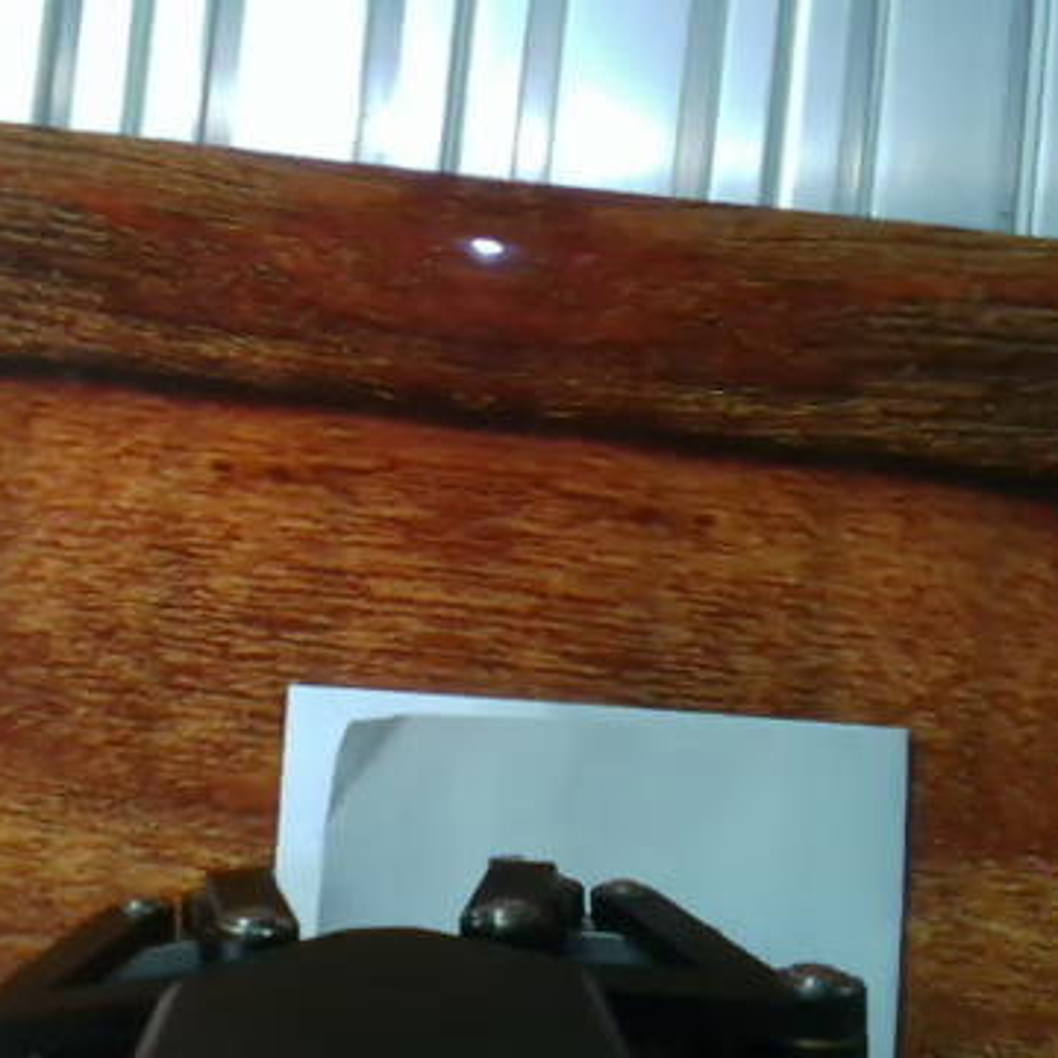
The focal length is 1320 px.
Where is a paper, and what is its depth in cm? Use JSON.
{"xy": [736, 809], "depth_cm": 32.1}
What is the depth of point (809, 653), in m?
0.32
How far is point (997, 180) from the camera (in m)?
0.33
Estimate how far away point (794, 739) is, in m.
0.32
